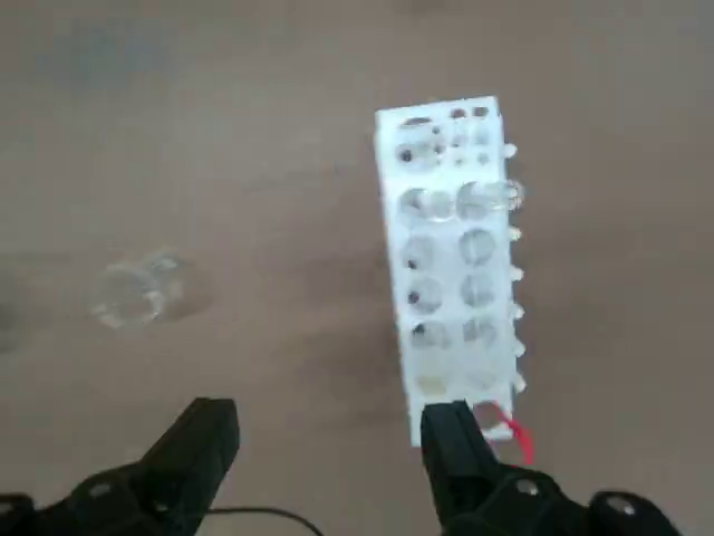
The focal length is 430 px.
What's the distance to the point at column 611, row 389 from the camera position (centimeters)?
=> 39 centimeters, roughly.
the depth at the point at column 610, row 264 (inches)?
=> About 14 inches from the camera.
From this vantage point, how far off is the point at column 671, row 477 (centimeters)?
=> Approximately 41 centimeters.
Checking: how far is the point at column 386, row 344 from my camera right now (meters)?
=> That's 0.39 meters.
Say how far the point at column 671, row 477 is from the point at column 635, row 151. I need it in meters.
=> They're about 0.31 meters apart.
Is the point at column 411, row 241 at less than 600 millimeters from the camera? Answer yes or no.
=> Yes.
